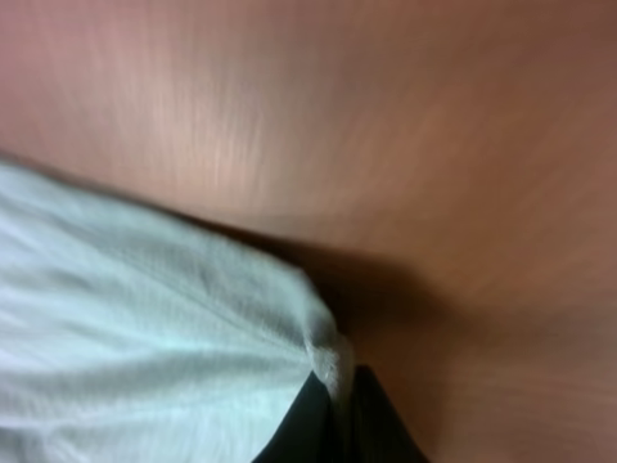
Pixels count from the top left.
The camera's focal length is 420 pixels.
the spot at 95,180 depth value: 14.0 centimetres
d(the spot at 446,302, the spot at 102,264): 11.4 centimetres
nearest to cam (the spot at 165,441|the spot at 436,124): The spot at 436,124
